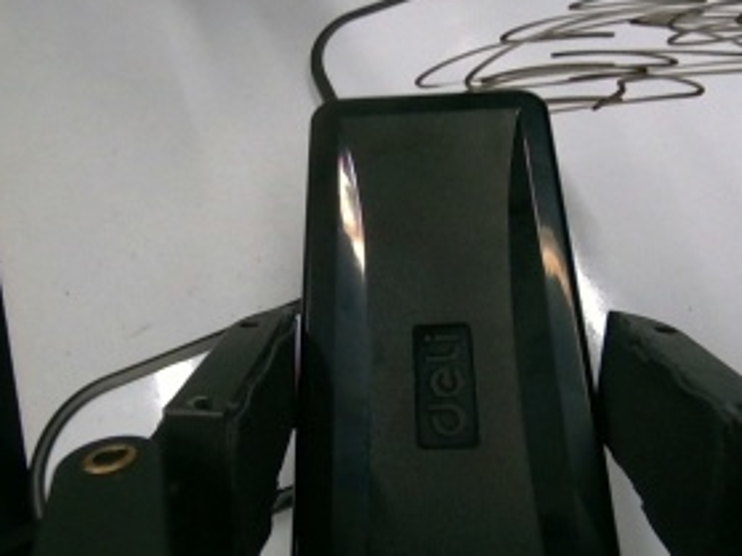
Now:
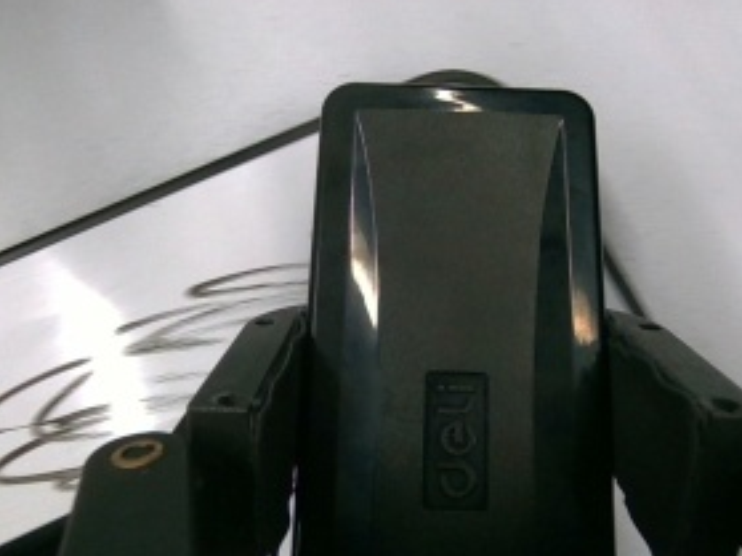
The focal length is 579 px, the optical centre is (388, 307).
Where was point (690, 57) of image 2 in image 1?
out of view
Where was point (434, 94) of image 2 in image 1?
moved
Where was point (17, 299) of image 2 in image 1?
[434, 17]
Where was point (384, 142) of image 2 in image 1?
moved
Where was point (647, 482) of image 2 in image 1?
on the gripper
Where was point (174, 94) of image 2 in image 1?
out of view
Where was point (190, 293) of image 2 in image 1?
[564, 11]
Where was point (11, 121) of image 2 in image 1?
out of view
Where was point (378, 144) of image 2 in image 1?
moved
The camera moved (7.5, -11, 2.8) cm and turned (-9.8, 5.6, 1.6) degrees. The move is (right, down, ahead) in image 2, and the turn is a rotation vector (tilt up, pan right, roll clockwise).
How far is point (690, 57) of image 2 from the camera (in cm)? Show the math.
Same point in image 1: out of view, so can't triangulate
Estimated depth ≈ 14.1 cm
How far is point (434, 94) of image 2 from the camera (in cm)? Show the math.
Same point in image 1: it moved, so can't triangulate
Estimated depth ≈ 9.0 cm
